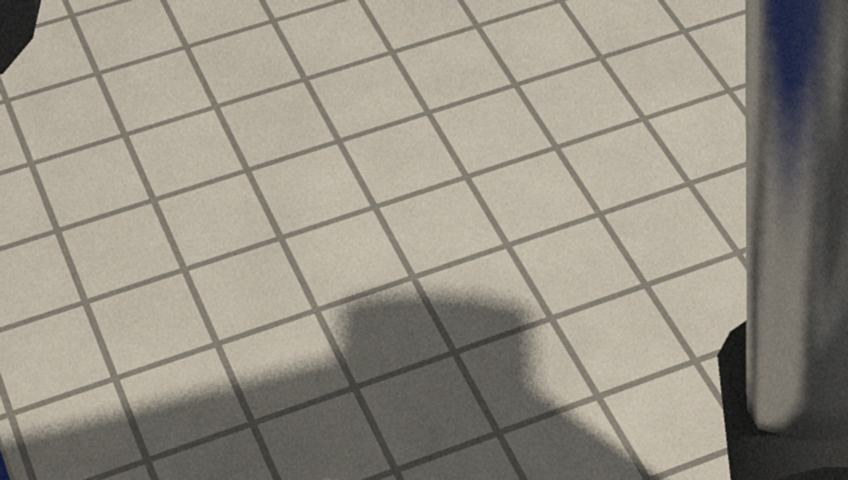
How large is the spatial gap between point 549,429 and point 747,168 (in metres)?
0.327

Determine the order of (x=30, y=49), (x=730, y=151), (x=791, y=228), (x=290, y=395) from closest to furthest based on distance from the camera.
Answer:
(x=791, y=228) → (x=290, y=395) → (x=730, y=151) → (x=30, y=49)

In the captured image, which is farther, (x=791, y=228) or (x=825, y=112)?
(x=791, y=228)

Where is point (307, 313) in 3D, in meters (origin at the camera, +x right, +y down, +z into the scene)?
(-0.057, 0.036, 0.935)

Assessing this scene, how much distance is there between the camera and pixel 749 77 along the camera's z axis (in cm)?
54.8

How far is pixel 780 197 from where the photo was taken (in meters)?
0.566

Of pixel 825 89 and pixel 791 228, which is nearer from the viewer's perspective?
pixel 825 89

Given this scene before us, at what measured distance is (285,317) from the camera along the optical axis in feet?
3.063

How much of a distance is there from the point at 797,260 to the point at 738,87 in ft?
1.509

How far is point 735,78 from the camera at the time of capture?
1.034 meters

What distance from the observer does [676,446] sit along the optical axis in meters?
0.877

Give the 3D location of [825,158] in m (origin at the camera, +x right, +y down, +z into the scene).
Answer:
(0.115, -0.023, 0.543)

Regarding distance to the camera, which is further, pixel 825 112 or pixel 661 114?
pixel 661 114

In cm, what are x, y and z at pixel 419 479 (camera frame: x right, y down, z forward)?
(-0.2, 10.9, 86.9)

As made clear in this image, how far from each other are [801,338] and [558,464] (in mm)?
279

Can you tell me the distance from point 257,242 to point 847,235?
0.450 m

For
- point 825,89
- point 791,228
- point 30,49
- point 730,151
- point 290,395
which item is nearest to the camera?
point 825,89

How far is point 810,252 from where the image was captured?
57.6 centimetres

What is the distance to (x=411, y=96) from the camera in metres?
1.032

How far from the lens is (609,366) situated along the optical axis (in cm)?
90.8

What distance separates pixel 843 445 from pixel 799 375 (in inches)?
1.52

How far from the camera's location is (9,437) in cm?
89.1

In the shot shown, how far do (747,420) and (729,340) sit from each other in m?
0.039
